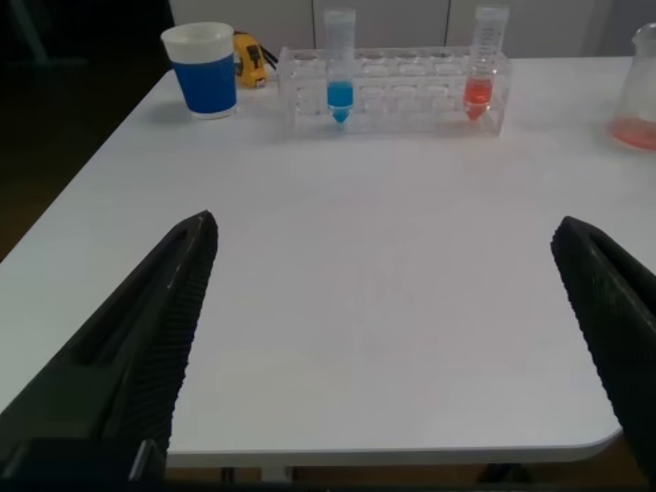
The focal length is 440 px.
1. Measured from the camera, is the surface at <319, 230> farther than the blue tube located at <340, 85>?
no
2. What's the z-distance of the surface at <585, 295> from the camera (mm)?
Estimated at 98 millimeters.
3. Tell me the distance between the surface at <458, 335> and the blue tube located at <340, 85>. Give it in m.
Around 0.293 meters.
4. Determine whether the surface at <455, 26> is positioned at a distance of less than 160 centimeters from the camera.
yes
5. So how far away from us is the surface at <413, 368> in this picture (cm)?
I'd estimate 25.8 centimeters.
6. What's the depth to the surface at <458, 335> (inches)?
That's 10.8 inches.
